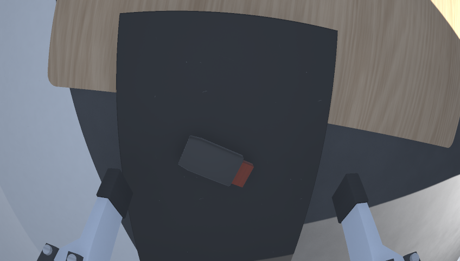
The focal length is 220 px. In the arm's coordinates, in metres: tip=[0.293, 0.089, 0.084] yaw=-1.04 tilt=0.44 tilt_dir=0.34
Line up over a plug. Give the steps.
Plug: pixel (215, 162)
Spot straight below the gripper: (230, 174)
Error right in the image ≈ -0.008 m
Error up in the image ≈ 0.007 m
Image right, in the arm's axes = (cos(yaw), sin(yaw)) = (cos(-1.04), sin(-1.04)) = (0.506, -0.862)
Image up, in the arm's axes = (-sin(yaw), cos(yaw)) = (0.862, 0.506)
Move = error right * image right + error up * image up = -0.008 * (0.506, -0.862) + 0.007 * (0.862, 0.506) = (0.002, 0.010) m
New position = tip + move = (0.293, 0.089) + (0.002, 0.010) = (0.295, 0.099) m
Distance to move = sqrt(0.002^2 + 0.010^2) = 0.010 m
Already lined up (within 0.02 m)? 0.010 < 0.02, so yes
